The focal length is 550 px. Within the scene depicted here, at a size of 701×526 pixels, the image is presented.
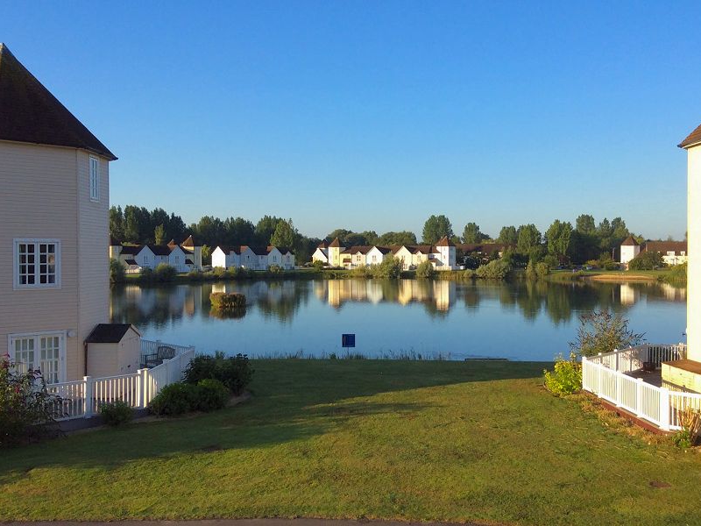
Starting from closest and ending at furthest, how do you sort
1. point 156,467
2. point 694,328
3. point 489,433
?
1. point 156,467
2. point 489,433
3. point 694,328

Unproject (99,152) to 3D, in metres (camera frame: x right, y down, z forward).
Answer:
(-7.06, -3.09, 15.59)

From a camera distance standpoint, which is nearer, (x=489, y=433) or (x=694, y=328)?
(x=489, y=433)

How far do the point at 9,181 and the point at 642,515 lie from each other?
48.0 ft

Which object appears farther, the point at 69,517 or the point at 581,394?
the point at 581,394

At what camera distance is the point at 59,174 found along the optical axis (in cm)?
1428

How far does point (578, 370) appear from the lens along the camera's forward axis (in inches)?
567

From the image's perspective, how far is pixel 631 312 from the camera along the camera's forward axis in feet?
152

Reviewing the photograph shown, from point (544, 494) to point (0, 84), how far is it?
15.8m

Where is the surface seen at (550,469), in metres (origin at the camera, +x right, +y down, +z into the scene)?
(3.08, 3.17, 8.52)

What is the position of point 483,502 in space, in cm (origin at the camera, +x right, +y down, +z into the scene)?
(173, 313, 724)

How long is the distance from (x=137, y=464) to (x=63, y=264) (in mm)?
7531

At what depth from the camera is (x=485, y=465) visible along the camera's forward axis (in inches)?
341

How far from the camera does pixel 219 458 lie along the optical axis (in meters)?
9.08

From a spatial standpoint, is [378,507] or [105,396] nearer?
[378,507]

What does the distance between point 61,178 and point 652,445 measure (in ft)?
47.8

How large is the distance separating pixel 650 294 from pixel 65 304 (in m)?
62.8

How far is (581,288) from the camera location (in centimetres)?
7137

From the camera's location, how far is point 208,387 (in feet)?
42.1

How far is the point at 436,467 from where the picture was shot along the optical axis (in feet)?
28.2

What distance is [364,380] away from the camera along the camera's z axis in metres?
17.1

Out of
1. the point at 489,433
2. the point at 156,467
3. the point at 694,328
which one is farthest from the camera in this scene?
the point at 694,328

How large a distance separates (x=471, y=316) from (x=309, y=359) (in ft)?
82.5
